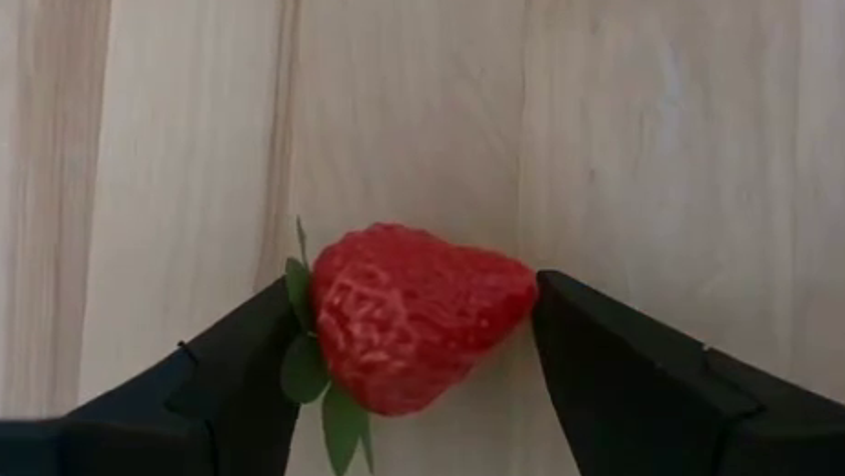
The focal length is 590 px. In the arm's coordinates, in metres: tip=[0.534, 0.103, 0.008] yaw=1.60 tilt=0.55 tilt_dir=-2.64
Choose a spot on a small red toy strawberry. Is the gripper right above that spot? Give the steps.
Small red toy strawberry: at (405, 317)
Spot straight below the gripper: (419, 296)
Offset right in the picture ≈ 0.001 m
Offset up in the picture ≈ -0.002 m
Picture right, in the arm's axes = (cos(yaw), sin(yaw)) = (cos(1.60), sin(1.60)) = (-0.029, 1.000)
Picture up, in the arm's axes = (-sin(yaw), cos(yaw)) = (-1.000, -0.029)
Move = offset right × picture right + offset up × picture up = 0.001 × (-0.029, 1.000) + (-0.002) × (-1.000, -0.029) = (0.002, 0.001) m
Goal = tip + move = (0.534, 0.103) + (0.002, 0.001) = (0.536, 0.104) m
Length of the move = √(0.002² + 0.001²) = 0.002 m
Lined up (within 0.02 m)? 0.002 < 0.02, so yes
